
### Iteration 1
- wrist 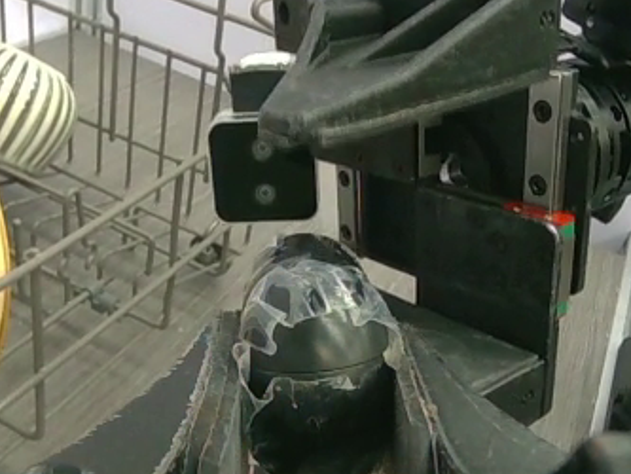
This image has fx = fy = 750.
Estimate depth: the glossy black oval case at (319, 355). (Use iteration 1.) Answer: roughly 10.8 centimetres

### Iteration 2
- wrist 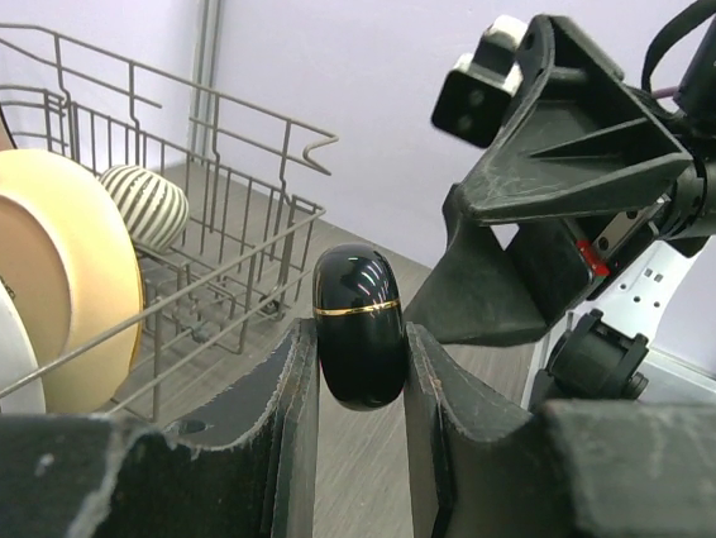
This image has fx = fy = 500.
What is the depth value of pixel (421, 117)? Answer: roughly 78.4 centimetres
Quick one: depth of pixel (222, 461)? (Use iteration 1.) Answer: roughly 9.0 centimetres
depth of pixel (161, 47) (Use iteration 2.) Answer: roughly 82.3 centimetres
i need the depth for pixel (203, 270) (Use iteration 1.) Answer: roughly 58.6 centimetres
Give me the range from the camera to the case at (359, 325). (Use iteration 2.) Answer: roughly 11.6 centimetres
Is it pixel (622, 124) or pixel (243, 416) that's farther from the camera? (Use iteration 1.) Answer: pixel (622, 124)
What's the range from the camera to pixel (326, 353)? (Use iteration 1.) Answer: roughly 10.8 centimetres
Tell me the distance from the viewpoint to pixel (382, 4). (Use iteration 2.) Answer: roughly 75.5 centimetres
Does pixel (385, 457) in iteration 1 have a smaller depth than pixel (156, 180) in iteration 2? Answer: yes
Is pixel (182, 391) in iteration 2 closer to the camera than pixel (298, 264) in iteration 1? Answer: no
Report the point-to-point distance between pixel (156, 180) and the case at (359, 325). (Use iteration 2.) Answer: roughly 48.2 centimetres
